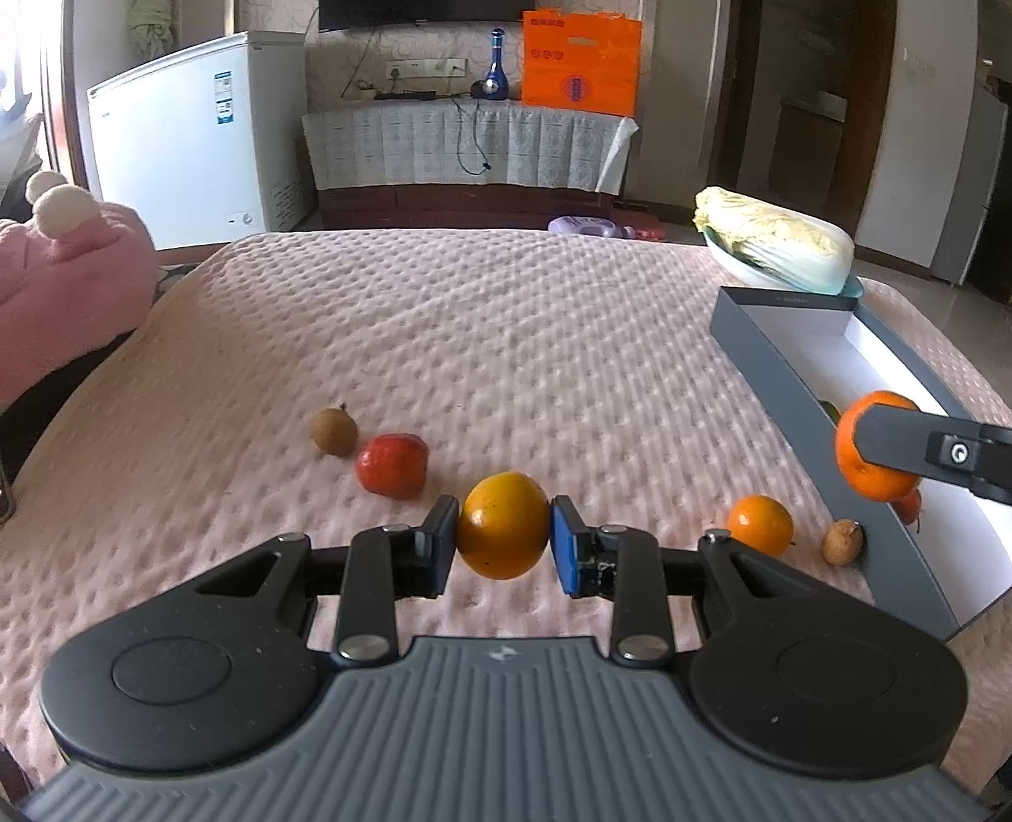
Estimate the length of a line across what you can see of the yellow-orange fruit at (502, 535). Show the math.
Actual size ≈ 3.4 cm
Opposite edges: (499, 580), (507, 471)
Size in pixels = √((507 − 499)² + (580 − 471)²) = 109 px
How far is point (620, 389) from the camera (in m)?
0.30
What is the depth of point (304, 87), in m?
1.56
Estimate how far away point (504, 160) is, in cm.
156.3
